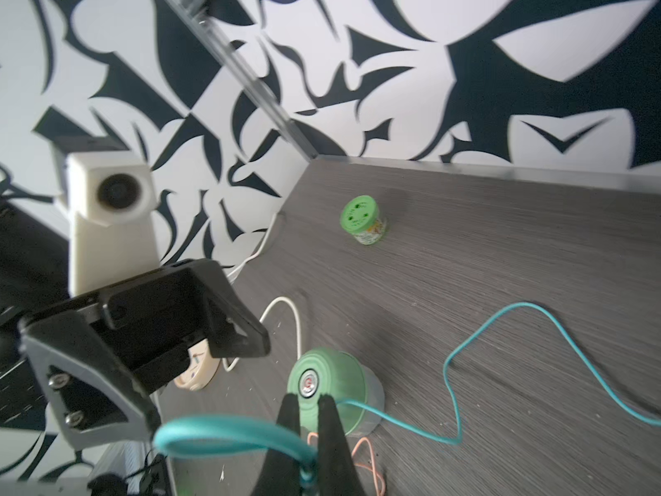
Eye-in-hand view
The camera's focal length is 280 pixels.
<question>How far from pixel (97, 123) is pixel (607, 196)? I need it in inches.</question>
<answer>approx 32.4 in</answer>
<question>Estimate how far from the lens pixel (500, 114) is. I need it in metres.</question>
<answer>Pixel (500, 114) sits about 0.376 m away.</answer>
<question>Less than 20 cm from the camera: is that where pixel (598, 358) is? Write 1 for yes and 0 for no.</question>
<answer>0</answer>
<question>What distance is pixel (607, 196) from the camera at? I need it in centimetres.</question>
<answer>Looks like 32.7 cm.</answer>
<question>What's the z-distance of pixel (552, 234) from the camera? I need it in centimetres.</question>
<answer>Estimated at 34.0 cm.</answer>
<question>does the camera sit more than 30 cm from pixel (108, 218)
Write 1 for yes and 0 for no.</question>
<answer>0</answer>
